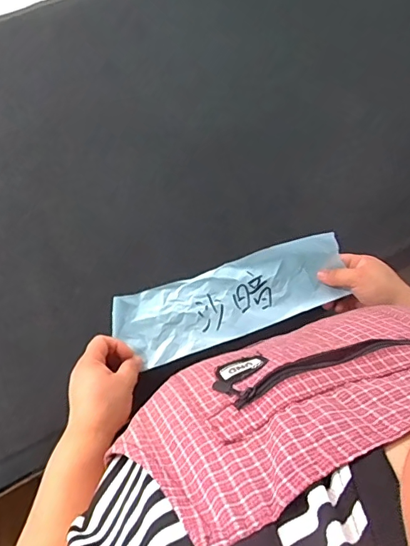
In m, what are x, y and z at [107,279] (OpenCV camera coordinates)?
(-0.139, 0.009, 0.652)

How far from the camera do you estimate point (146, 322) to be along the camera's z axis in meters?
0.585

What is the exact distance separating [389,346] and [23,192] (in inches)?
23.93

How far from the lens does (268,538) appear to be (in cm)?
19.5

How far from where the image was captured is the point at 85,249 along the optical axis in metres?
0.666

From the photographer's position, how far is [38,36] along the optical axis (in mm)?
801

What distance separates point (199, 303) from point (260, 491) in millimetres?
384

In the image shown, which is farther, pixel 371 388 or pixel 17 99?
pixel 17 99

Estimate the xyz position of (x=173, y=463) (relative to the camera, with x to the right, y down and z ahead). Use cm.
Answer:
(-1.9, 11.3, 26.7)

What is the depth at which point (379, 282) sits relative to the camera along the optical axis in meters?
0.542

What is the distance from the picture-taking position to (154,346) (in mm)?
574

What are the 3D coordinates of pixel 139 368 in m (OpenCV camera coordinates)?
(-0.079, 0.115, 0.546)

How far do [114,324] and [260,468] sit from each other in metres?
0.372

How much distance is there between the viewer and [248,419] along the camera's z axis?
268 millimetres

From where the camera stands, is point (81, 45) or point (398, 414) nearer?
point (398, 414)

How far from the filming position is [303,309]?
22.95 inches

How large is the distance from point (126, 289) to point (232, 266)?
6.07 inches

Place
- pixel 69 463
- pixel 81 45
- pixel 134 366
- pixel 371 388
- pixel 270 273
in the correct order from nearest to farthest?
1. pixel 371 388
2. pixel 69 463
3. pixel 134 366
4. pixel 270 273
5. pixel 81 45

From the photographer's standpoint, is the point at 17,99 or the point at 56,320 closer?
the point at 56,320

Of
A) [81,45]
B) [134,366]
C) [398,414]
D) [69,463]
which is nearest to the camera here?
[398,414]

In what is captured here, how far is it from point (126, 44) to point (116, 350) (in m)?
0.599

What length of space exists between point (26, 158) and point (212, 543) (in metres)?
0.693

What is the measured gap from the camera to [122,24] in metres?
0.839
